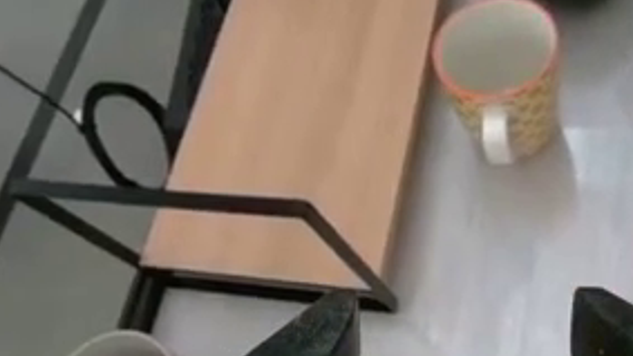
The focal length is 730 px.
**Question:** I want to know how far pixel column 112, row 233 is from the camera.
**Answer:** ~54.3 centimetres

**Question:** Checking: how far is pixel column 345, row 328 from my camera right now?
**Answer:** ~8.7 centimetres

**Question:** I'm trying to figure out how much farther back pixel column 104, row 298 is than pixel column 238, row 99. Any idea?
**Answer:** ~108.3 centimetres

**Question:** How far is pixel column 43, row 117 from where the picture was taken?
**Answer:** ~204.7 centimetres

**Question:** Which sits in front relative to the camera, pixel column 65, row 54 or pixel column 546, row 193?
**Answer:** pixel column 546, row 193

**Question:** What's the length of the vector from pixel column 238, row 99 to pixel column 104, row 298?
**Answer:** ~120.6 centimetres

